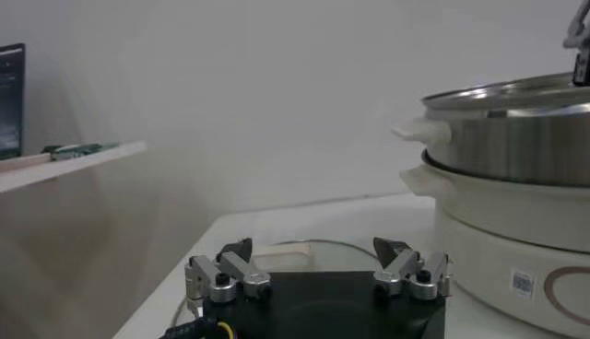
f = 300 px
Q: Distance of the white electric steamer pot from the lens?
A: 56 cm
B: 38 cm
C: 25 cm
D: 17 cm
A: C: 25 cm
